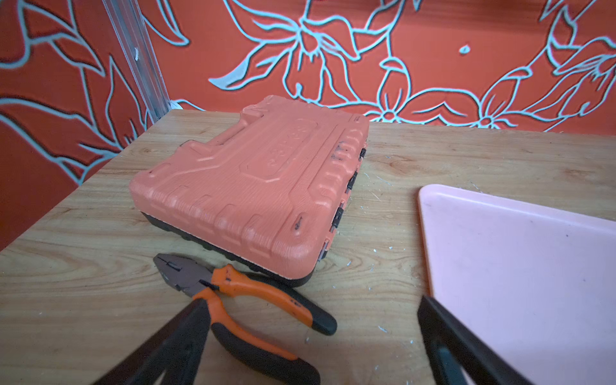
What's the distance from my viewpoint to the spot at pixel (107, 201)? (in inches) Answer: 10.2 inches
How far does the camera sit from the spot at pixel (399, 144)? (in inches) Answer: 15.7 inches
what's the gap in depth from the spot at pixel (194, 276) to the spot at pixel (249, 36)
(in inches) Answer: 8.7 inches
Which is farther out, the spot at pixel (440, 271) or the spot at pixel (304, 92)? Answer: the spot at pixel (304, 92)
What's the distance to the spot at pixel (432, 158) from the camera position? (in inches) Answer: 14.6 inches
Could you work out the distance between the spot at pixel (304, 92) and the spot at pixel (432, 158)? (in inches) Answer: 11.1 inches
